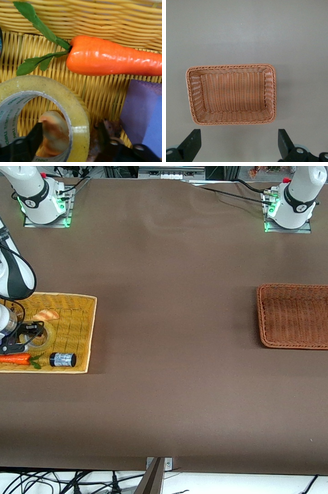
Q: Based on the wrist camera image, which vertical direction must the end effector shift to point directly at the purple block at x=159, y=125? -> Up
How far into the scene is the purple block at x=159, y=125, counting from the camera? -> 119 millimeters
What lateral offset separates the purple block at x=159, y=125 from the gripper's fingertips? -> 84 millimeters to the right
